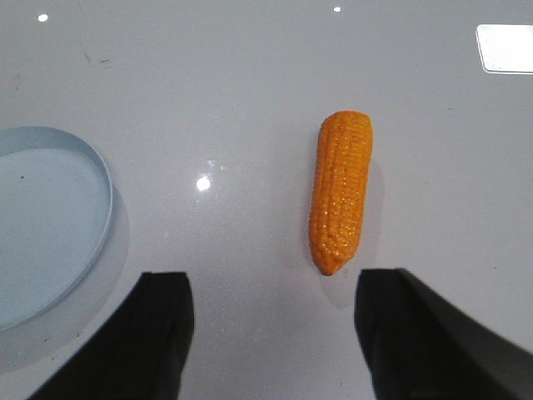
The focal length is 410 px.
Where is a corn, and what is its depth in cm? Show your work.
Pixel: (345, 137)
Edge pixels: (313, 189), (364, 196)
Span in pixels = √((364 − 313)² + (196 − 189)²) = 51 px
Actual span ≈ 3.7 cm
Depth = focal length × actual span / span in pixels = 410 × 3.7 / 51 = 29.7 cm
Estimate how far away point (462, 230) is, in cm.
32.1
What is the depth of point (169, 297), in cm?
9.8
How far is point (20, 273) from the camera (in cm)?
32.4
